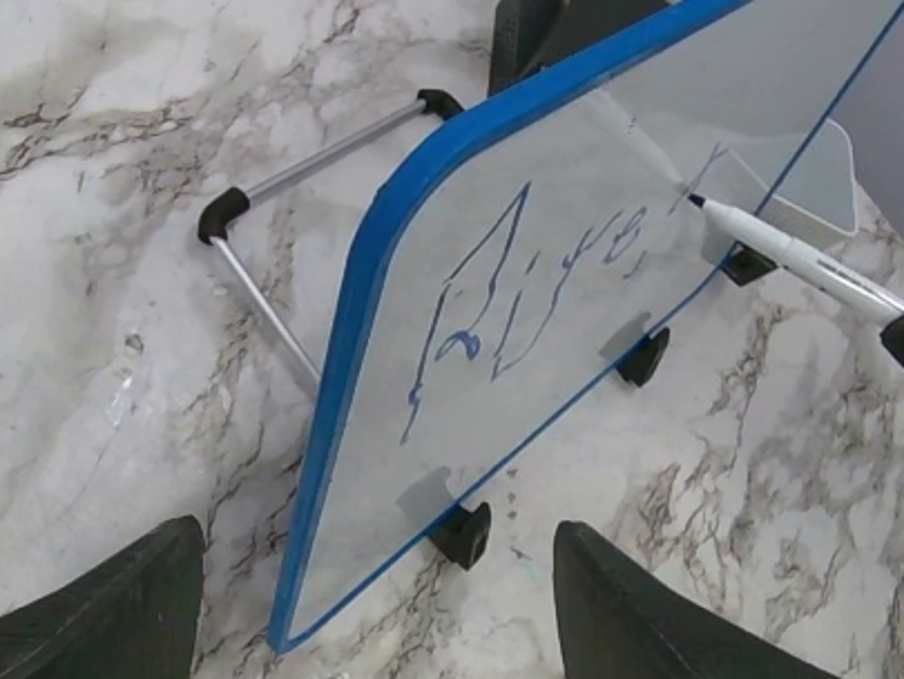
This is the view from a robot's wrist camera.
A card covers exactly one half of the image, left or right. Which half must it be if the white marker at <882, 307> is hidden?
right

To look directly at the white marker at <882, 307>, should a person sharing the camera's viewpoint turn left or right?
right

